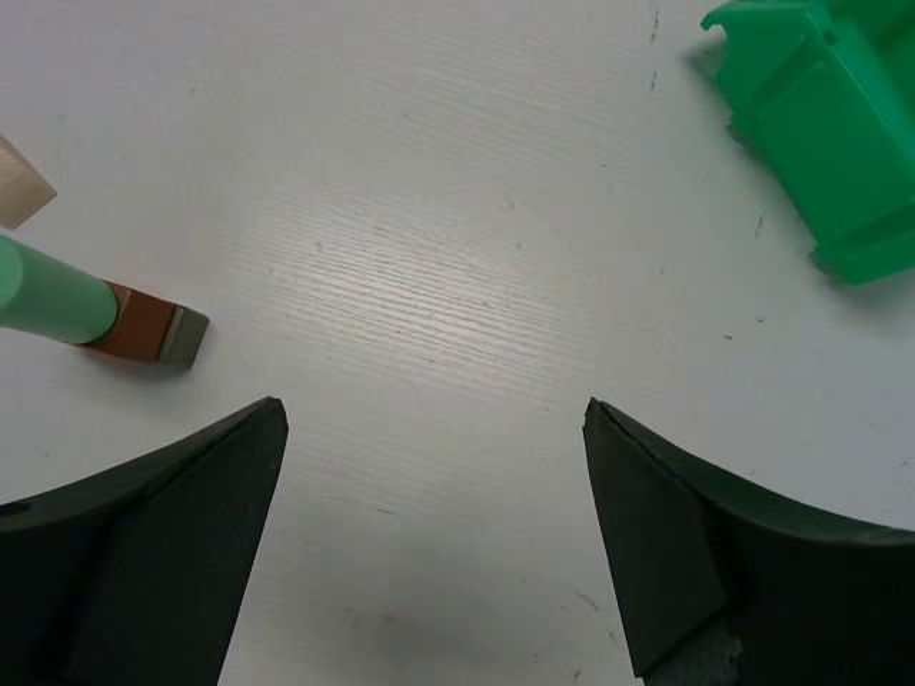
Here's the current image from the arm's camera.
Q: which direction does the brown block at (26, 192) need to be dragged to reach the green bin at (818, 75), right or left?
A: right
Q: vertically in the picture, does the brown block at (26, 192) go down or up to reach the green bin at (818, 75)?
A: up
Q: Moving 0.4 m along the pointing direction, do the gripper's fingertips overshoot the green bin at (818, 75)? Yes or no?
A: Yes
